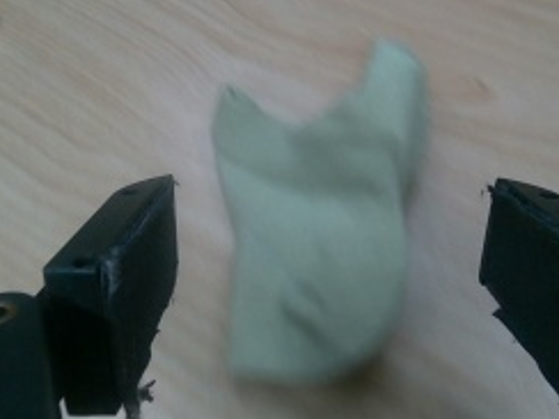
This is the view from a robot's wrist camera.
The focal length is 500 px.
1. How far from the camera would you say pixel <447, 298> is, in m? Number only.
0.148
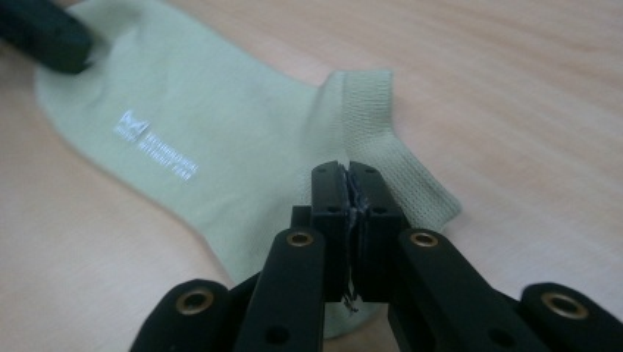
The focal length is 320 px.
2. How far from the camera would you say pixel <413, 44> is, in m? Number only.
0.151
